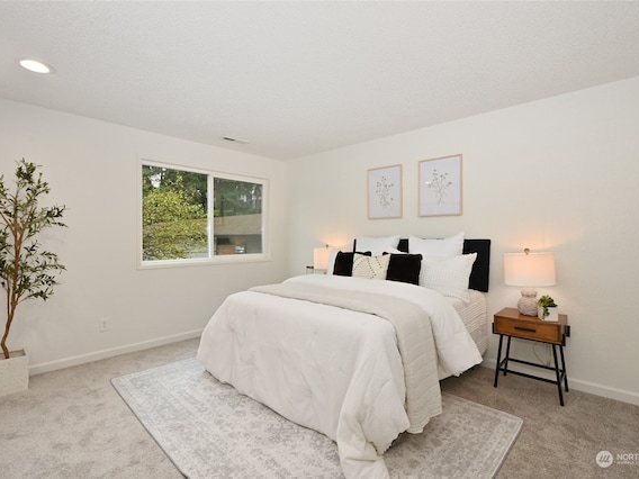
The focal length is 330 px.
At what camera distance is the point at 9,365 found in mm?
2581

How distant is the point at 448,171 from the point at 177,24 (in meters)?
2.70

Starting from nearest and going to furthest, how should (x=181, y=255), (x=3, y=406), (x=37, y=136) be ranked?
1. (x=3, y=406)
2. (x=37, y=136)
3. (x=181, y=255)

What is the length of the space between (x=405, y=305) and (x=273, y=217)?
321 cm

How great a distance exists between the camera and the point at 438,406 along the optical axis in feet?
6.67

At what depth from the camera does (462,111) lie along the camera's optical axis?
123 inches

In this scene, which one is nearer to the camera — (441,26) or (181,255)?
(441,26)

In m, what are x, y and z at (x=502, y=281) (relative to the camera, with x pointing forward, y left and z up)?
(3.09, -1.70, -0.39)

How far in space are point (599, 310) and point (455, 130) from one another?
6.60 feet

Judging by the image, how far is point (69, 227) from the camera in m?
3.16

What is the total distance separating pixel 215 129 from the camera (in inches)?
142

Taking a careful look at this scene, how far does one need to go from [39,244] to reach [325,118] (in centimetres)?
289

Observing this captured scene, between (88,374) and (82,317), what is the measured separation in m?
0.59

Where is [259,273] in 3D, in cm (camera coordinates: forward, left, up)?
(486, 88, -50)

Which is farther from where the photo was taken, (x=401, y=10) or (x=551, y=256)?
(x=551, y=256)

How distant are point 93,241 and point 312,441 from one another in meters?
2.86

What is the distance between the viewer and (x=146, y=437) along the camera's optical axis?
79.7 inches

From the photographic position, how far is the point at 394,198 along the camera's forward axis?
3.87 meters

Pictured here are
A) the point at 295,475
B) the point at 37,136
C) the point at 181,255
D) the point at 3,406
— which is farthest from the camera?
the point at 181,255

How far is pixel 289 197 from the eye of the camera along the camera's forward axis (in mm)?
5152

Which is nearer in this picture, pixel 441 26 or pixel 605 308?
pixel 441 26

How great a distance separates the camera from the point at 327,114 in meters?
3.18

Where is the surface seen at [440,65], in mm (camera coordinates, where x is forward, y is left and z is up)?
(2289, -835, 1202)
